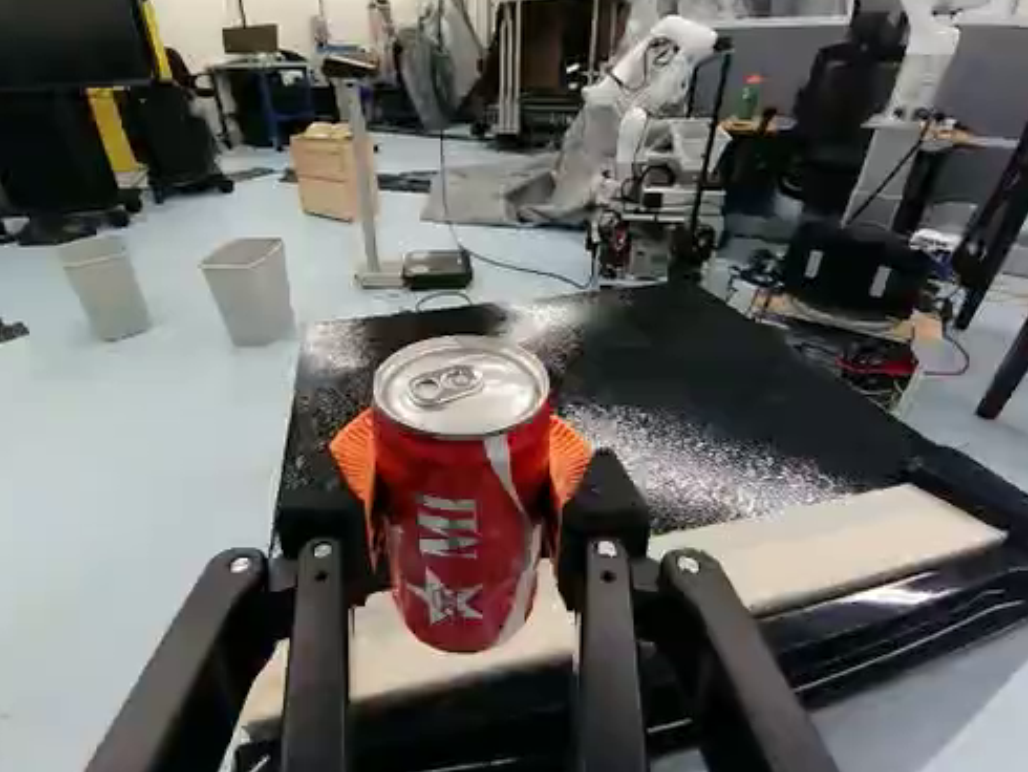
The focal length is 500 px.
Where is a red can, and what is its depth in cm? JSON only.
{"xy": [445, 376], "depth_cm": 16.3}
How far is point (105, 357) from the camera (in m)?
2.097
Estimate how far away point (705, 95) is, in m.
2.941
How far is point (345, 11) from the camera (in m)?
6.946
